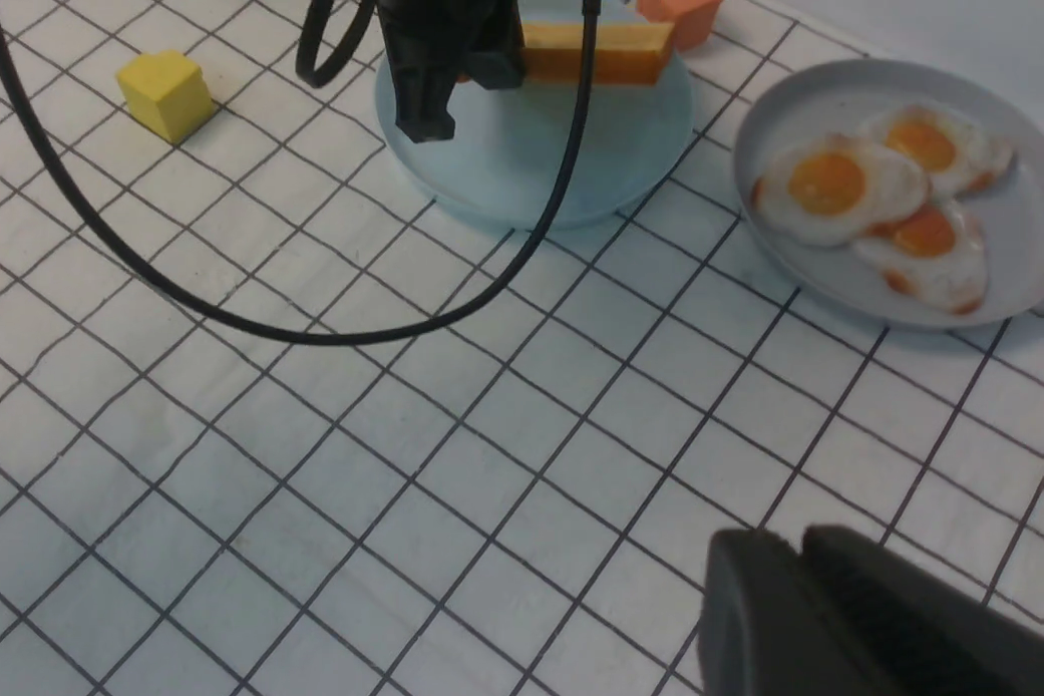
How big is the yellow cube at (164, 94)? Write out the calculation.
Physical size ≈ 5.0 cm
Opposite edges: (134, 116), (200, 69)
Size in pixels = √((200 − 134)² + (116 − 69)²) = 81 px
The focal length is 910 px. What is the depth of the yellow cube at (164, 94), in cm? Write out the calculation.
Distance from the camera = focal length × physical size / size in pixels = 910 × 5.0 / 81 = 56.2 cm
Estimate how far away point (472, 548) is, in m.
0.429
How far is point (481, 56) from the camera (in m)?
0.439
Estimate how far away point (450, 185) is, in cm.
52.6
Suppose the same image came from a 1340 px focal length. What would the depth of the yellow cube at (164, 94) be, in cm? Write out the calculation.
Distance from the camera = focal length × physical size / size in pixels = 1340 × 5.0 / 81 = 82.7 cm
